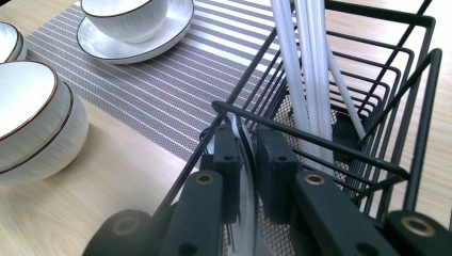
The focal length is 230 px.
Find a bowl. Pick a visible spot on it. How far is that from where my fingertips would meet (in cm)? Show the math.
Where the fingertips would meet: pixel (243, 140), depth ≈ 11.2 cm
Bowl: pixel (127, 19), depth ≈ 28.6 cm
Forward = object depth - fingertip depth = 28.6 - 11.2 = 17.4 cm
Right of the fingertips ≈ -13.1 cm
Down from the fingertips ≈ -14.0 cm
Straight-line distance = √(forward² + right² + down²) = √(17.4² + (-13.1)² + (-14.0)²) = 25.9 cm
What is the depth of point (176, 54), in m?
0.341
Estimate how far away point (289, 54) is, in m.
0.144
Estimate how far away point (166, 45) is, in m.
0.310
